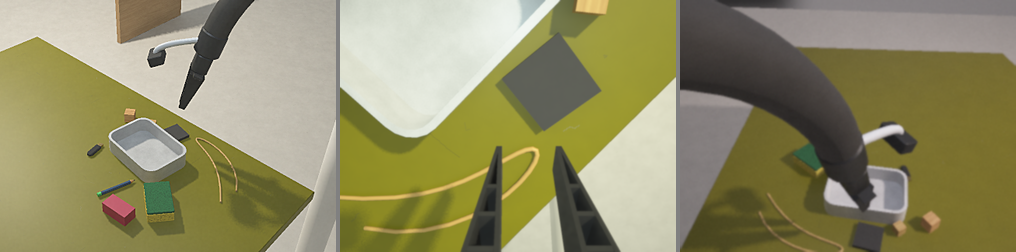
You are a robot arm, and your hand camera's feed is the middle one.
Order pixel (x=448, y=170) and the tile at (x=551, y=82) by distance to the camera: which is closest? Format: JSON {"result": "tile at (x=551, y=82)"}
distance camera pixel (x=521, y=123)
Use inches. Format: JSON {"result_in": 9.6}
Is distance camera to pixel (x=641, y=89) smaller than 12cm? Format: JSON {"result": false}
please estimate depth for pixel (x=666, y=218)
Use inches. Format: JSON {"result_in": 44.5}
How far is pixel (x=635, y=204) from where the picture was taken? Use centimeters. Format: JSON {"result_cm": 112.5}
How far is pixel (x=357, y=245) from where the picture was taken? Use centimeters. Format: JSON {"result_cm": 31.2}
